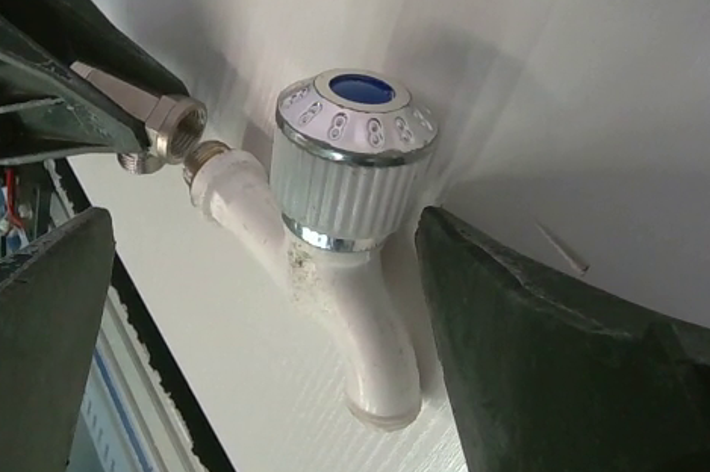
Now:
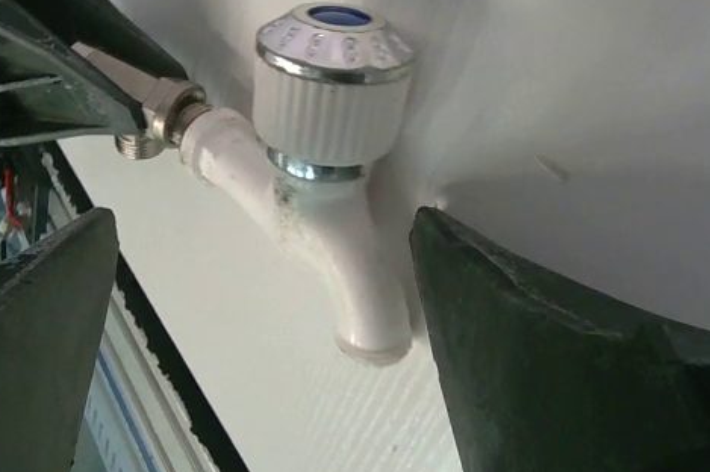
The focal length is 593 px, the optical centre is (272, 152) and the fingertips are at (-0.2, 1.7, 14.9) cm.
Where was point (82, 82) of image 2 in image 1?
[84, 104]
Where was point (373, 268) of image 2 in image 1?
[386, 337]
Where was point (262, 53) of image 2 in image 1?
[281, 125]
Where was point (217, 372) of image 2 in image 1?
[222, 404]
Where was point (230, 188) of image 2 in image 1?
[242, 236]
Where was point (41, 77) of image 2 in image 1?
[42, 99]
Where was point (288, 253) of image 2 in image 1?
[300, 311]
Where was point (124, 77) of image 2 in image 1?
[126, 97]
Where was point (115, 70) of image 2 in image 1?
[116, 90]
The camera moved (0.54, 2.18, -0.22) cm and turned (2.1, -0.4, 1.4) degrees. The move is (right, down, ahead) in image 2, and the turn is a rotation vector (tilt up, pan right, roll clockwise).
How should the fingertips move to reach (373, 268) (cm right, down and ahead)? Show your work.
Match in image 1: (386, 337)
Lens distortion: small
With the camera's turn undone = (386, 337) rotated by (-2.1, 0.4, -1.4) degrees = (397, 358)
Parallax in y = 358 - 268 = 90 px
Pixels from centre = 358 - 152 = 206 px
Depth = (focal length * move down - pixels from centre * move ahead) / parallax = (593 * 2.18 - 206 * (-0.22)) / 90 = (1292.74 - (-45.32)) / 90 = 1338.06 / 90 = 14.9 cm
Right of the camera = (x - centre x) * depth / focal length = (373 - 272) * 14.9 / 593 = 2.5 cm
Down from the camera = (y - centre y) * depth / focal length = (268 - 152) * 14.9 / 593 = 2.9 cm
From the fingertips = (right, down, depth) - fingertips = (2.5, 2.9, 14.9) - (-0.2, 1.7, 14.9) = (2.7, 1.2, 0.0) cm
Between the fingers? maybe
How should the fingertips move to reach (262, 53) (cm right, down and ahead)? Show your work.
Match in image 1: (281, 125)
Lens distortion: small
With the camera's turn undone = (281, 125) rotated by (-2.1, 0.4, -1.4) degrees = (285, 146)
Parallax in y = 146 - 53 = 93 px
Pixels from centre = 146 - 152 = -6 px
Depth = (focal length * move down - pixels from centre * move ahead) / parallax = (593 * 2.18 - (-6) * (-0.22)) / 93 = (1292.74 - 1.32) / 93 = 1291.42 / 93 = 13.9 cm
Right of the camera = (x - centre x) * depth / focal length = (262 - 272) * 13.9 / 593 = -0.2 cm
Down from the camera = (y - centre y) * depth / focal length = (53 - 152) * 13.9 / 593 = -2.3 cm
From the fingertips = (right, down, depth) - fingertips = (-0.2, -2.3, 13.9) - (-0.2, 1.7, 14.9) = (0.0, -4.0, -1.0) cm
Between the fingers? no
